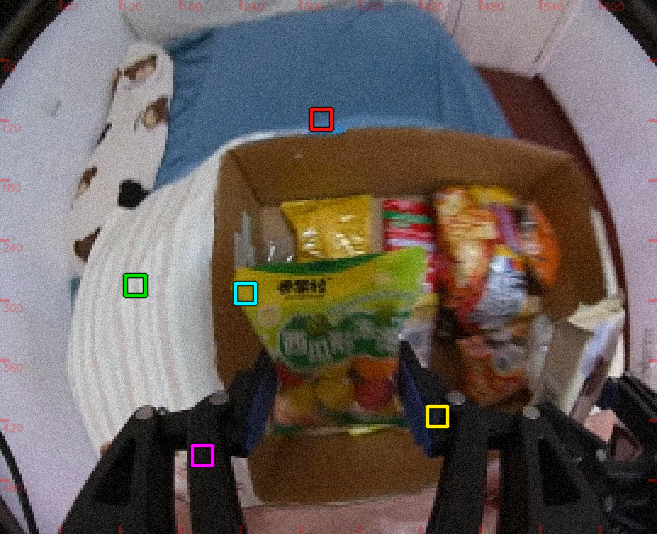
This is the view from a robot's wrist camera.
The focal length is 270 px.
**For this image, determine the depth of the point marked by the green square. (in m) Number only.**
0.268

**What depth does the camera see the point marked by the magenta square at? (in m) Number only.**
0.048

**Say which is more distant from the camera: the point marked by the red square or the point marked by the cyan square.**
point marked by the red square

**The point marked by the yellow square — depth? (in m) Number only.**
0.066

